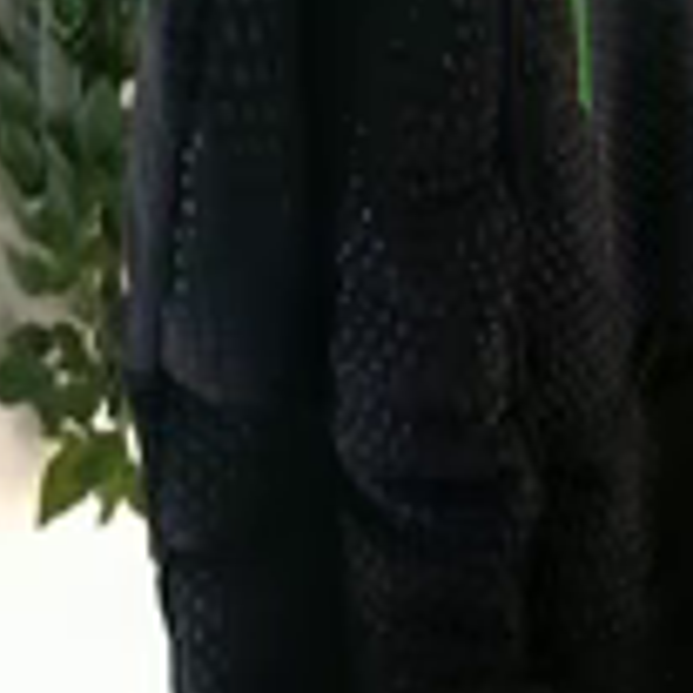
> Can you estimate how far pixel 23,23 is from pixel 111,37 in centimetres?
29 cm
> Find the depth of pixel 43,111. (Unit: centimetres)
290 cm
> please estimate depth for pixel 10,642
(Unit: centimetres)
304 cm
> What's the depth of pixel 57,43 in this frame in centimetres?
287 cm
> Please compute the straight-line distance between pixel 10,642 and pixel 43,111. (Unit: centimetres)
108 cm
> Pixel 57,43 is how far from pixel 70,151 in centimetres?
21 cm
> Camera distance of pixel 111,37 in centimetres?
293 cm
